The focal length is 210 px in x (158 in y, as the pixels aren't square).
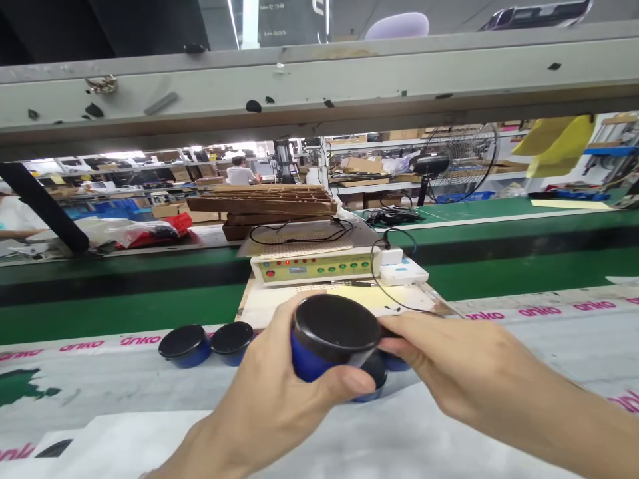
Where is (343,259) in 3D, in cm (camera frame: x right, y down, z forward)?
(4.7, 5.3, 42.3)

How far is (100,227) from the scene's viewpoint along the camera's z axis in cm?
80.9

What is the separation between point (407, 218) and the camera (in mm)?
860

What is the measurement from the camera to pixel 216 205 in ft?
2.128

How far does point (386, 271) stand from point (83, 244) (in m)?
1.039

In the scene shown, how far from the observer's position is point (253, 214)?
72.2 centimetres

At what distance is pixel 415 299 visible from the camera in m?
0.387

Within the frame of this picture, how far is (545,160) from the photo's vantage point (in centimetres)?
71.7

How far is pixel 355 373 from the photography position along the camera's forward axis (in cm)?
10.6

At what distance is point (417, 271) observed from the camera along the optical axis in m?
0.439

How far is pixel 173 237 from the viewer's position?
0.790m

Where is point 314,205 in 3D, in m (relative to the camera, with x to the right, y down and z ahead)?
(-0.017, -0.146, 0.680)

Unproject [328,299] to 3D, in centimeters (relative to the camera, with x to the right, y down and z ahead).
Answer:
(0.6, 5.9, 15.8)
